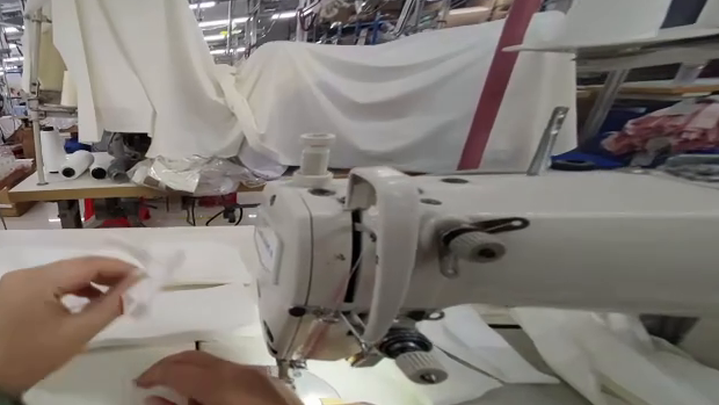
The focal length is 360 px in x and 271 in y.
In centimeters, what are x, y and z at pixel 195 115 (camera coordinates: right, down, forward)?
(-32.2, -27.3, 81.1)

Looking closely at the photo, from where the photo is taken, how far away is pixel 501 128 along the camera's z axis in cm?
96.4

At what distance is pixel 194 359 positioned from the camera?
0.783 ft

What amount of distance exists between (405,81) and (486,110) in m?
0.191

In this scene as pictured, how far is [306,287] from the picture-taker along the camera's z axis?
19.9 cm

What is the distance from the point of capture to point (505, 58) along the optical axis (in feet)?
2.415

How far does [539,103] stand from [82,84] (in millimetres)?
854

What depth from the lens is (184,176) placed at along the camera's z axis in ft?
2.486

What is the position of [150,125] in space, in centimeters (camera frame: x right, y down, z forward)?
(-40.6, -23.7, 74.4)

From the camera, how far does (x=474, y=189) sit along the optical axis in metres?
0.302

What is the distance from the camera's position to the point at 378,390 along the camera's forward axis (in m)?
0.332

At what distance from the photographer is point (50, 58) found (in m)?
0.621

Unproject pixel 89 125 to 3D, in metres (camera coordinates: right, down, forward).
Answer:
(-0.509, -0.230, 0.643)

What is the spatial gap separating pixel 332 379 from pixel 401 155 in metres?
0.717

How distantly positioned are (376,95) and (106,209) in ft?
2.573

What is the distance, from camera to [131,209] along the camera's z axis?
89.1cm
